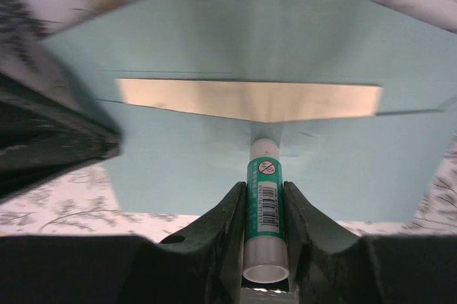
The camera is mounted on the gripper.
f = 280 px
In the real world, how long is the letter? roughly 14.3 centimeters
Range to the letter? roughly 15.2 centimeters
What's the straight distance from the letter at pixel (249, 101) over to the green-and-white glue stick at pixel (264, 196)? roughly 5.4 centimeters
